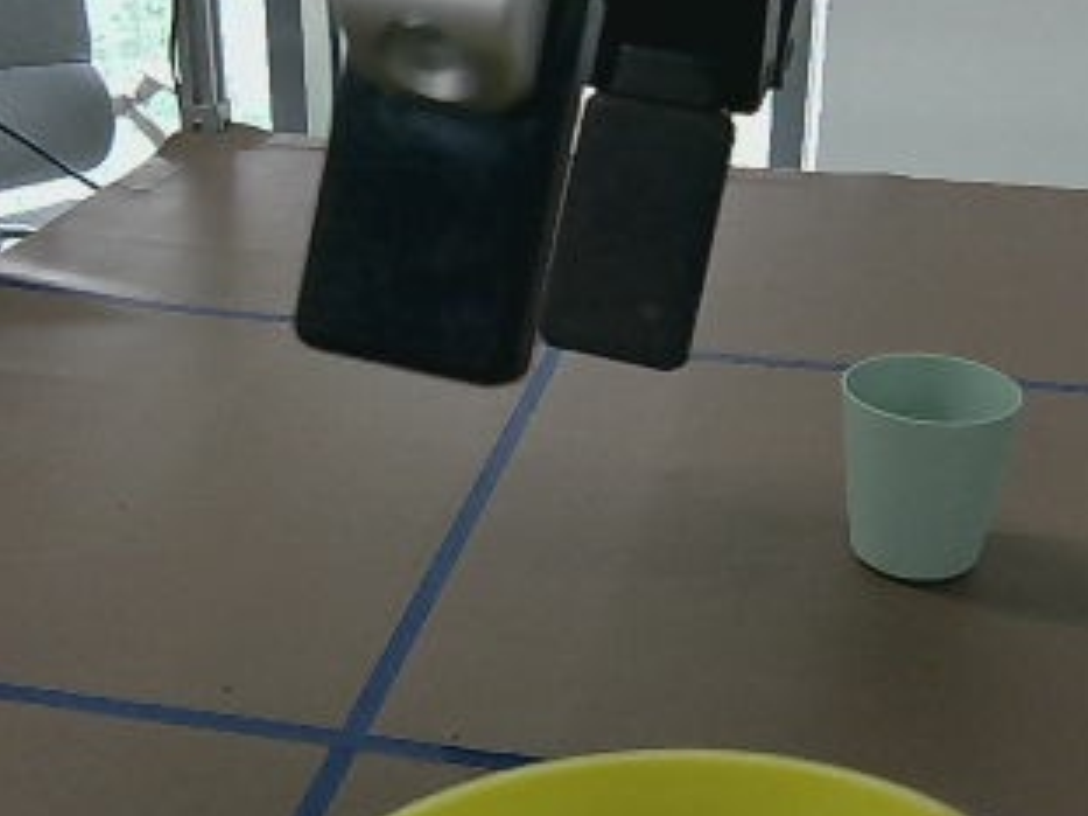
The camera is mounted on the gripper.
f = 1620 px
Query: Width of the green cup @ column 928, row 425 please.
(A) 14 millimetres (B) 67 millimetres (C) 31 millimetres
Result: (B)
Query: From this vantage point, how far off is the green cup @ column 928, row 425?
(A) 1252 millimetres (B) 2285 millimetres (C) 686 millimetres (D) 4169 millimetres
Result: (C)
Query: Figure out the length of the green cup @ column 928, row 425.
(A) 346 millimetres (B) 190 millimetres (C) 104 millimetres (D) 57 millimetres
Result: (C)
